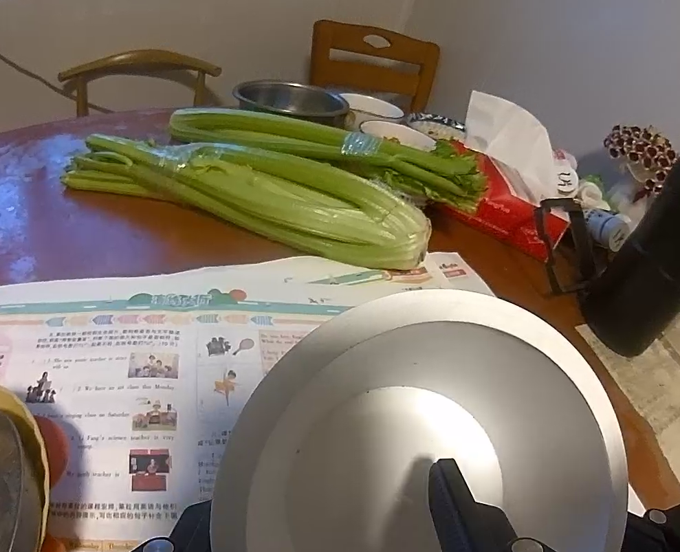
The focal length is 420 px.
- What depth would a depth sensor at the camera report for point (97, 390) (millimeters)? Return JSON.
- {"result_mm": 238}
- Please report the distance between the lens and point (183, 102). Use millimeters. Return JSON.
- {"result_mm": 1245}
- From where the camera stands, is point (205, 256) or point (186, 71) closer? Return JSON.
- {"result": "point (205, 256)"}
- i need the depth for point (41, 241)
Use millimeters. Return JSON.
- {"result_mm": 338}
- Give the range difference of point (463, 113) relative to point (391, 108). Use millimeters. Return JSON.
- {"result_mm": 517}
